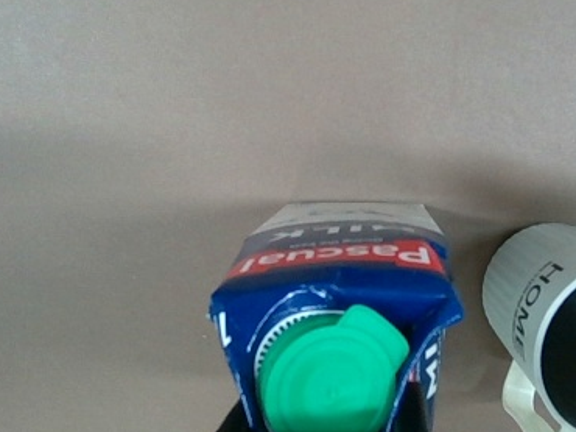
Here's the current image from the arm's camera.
**Question:** If I drew a straight line from the point at column 375, row 8 to the point at column 172, row 36, how long would it be? Measure in cm. Answer in a sentence.
**Answer:** The 3D distance between the point at column 375, row 8 and the point at column 172, row 36 comes to 10.2 cm.

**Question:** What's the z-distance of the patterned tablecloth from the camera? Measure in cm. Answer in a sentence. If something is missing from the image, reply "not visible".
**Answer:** not visible

**Question:** Depth estimate for the point at column 3, row 136, please. Measure in cm. Answer in a sentence.
**Answer:** The range from the camera to the point at column 3, row 136 is 31.9 cm.

**Question:** Does the cup lie farther from the camera than the point at column 382, row 77? Answer yes or no. If something is missing from the image, reply "not visible".
**Answer:** no

**Question:** need distance the milk located at column 335, row 273 to the point at column 291, row 228
Measure in cm. Answer in a sentence. If something is missing from the image, reply "not visible".
**Answer:** From the milk located at column 335, row 273 to the point at column 291, row 228 it is 5.8 cm.

